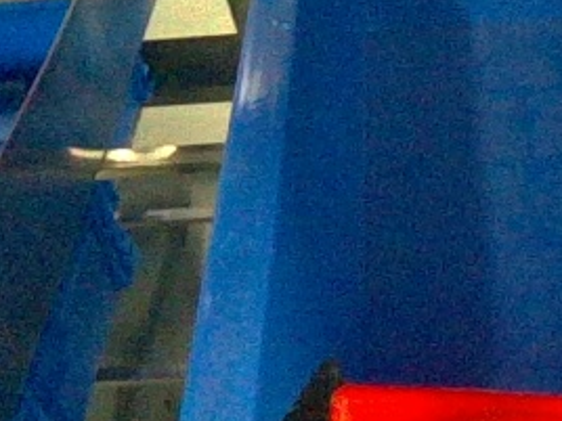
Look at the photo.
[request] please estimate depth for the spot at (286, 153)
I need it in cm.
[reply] 26 cm
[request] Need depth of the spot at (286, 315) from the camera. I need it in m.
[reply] 0.24 m
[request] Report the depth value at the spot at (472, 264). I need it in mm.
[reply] 416 mm
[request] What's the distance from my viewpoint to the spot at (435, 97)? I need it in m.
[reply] 0.50 m
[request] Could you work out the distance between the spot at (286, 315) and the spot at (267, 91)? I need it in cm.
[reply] 8 cm
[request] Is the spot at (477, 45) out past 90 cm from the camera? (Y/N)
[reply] N
